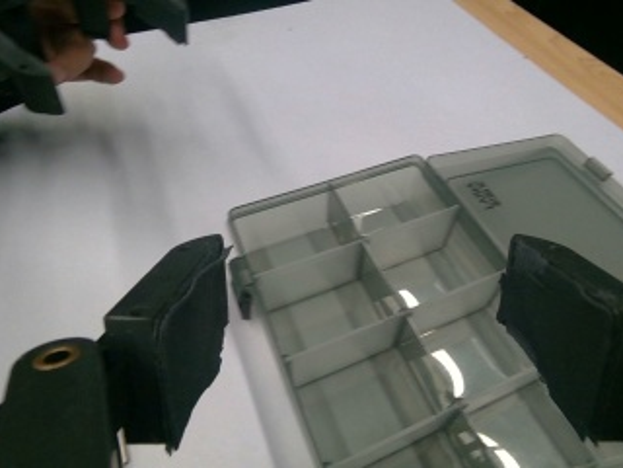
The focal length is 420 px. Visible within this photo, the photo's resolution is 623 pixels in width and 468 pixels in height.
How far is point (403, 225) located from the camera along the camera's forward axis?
0.240 m

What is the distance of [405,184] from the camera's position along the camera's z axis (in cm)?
28.9

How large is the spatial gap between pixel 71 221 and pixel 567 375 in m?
0.312

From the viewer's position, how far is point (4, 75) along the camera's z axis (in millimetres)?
198

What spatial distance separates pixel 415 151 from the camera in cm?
33.9

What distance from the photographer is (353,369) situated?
23.1 centimetres

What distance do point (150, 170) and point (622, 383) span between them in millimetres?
324

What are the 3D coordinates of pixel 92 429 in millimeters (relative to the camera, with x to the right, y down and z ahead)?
(-24, 22, 48)

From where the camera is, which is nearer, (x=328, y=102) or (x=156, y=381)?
(x=156, y=381)

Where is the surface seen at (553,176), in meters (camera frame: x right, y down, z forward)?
(0.186, -0.044, 0.315)

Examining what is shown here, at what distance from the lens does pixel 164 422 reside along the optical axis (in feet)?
0.203

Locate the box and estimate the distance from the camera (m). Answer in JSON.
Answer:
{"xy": [376, 293], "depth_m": 0.249}

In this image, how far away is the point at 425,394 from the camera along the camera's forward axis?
8.73 inches

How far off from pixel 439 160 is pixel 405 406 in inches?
7.21

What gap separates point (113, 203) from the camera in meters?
0.308

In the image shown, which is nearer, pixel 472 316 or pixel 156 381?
pixel 156 381

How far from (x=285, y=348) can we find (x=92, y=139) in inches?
9.47

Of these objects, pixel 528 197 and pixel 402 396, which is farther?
pixel 528 197
